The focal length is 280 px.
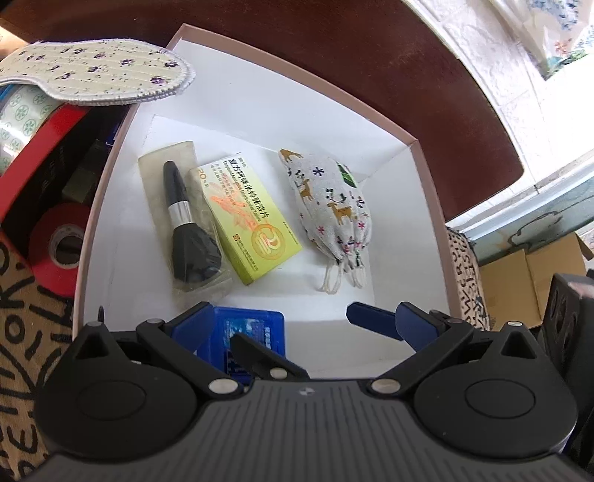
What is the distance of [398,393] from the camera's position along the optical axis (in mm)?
56

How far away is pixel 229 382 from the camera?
0.063 meters

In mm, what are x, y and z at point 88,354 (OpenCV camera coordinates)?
(-70, 35, 65)

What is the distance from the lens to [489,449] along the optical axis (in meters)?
0.033

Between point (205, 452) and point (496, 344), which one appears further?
point (496, 344)

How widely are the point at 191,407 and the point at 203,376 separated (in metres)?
0.013

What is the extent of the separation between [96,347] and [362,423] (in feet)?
0.278

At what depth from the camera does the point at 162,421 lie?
0.046 metres

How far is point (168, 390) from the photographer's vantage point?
2.07 inches

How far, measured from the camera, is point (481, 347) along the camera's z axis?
0.077 m

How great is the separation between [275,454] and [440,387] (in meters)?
0.040

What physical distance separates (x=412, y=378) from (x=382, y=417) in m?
0.017

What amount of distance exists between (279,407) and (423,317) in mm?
81

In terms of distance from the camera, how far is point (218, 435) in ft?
0.148

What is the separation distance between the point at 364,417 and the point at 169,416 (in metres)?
0.043

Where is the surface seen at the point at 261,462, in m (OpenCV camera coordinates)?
(-0.008, 0.040, 0.040)

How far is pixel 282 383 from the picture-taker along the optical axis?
0.062 metres

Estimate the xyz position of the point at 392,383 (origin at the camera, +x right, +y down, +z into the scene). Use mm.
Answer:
(22, 34, 61)

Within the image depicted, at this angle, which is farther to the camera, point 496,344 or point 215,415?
point 496,344

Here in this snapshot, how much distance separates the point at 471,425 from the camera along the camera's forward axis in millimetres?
42
